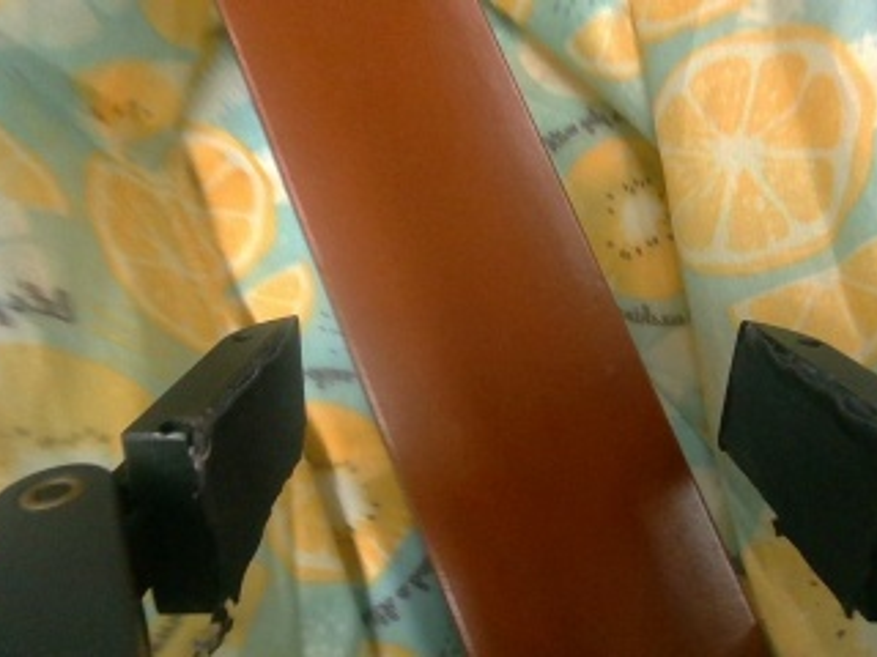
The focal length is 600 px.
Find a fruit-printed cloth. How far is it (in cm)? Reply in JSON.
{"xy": [790, 201], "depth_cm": 11.3}
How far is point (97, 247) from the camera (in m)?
0.114
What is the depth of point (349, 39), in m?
0.114
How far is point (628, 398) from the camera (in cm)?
10.8
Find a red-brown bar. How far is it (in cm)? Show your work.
Location: (576, 554)
Edges: (366, 381), (602, 279)
Size in pixels = √((602 − 366)² + (381 − 279)²) = 257 px
Real size ≈ 4.7 cm
Depth = focal length × real size / size in pixels = 600 × 4.7 / 257 = 11.0 cm
